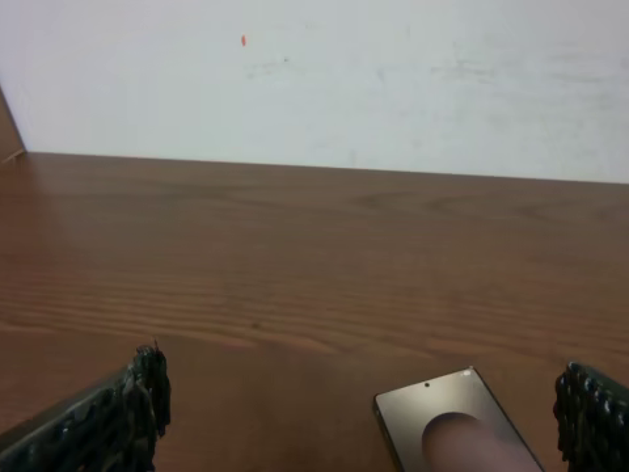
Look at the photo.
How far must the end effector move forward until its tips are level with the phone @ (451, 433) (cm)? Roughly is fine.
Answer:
11 cm
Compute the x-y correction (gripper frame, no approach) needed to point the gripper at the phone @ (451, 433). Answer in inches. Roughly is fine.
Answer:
Right: 2 in, then down: 6 in
